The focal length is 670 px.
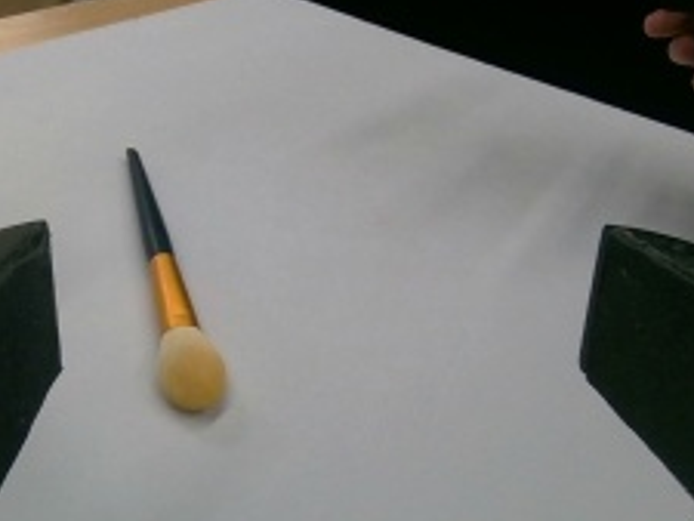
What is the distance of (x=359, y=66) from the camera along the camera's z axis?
22.06 inches

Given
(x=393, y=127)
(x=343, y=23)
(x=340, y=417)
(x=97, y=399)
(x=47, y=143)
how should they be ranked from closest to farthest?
(x=97, y=399)
(x=340, y=417)
(x=47, y=143)
(x=393, y=127)
(x=343, y=23)

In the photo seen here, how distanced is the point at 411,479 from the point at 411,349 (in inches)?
2.64

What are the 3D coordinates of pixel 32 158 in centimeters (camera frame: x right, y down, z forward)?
(-17.1, -5.6, 34.4)

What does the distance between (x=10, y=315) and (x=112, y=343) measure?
0.193m

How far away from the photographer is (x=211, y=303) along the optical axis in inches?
11.37

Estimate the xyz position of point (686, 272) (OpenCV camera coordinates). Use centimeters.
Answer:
(3.5, 0.1, 7.6)

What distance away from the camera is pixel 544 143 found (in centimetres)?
51.4

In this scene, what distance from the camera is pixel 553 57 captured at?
0.822 metres

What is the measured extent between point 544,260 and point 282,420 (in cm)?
19.5

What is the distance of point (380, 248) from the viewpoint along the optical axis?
0.356m

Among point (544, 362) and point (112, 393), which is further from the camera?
point (544, 362)

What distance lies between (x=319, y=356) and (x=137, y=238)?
0.350 ft

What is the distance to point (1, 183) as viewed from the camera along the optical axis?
0.320 metres

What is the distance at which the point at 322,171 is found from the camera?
0.408m

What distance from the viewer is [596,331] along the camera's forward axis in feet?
0.293

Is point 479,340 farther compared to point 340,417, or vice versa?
point 479,340

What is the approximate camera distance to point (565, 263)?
385 millimetres

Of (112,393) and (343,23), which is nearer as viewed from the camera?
(112,393)

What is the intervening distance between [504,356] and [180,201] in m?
0.176

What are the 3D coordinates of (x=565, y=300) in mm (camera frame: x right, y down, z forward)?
(108, 20, 356)

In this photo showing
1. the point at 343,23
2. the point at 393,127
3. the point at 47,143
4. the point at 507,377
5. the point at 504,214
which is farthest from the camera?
the point at 343,23

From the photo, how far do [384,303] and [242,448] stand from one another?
0.364ft
